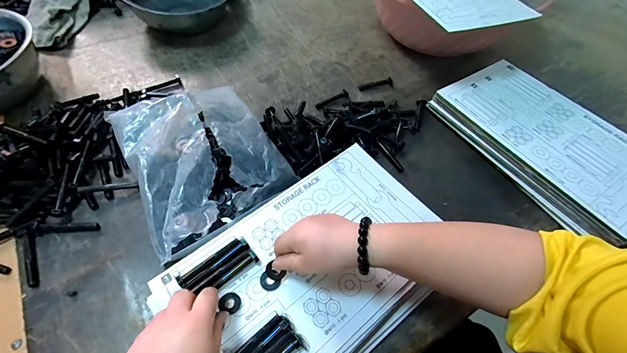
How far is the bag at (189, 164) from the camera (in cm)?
46.2
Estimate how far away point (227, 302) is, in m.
0.340
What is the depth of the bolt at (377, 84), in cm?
60.7
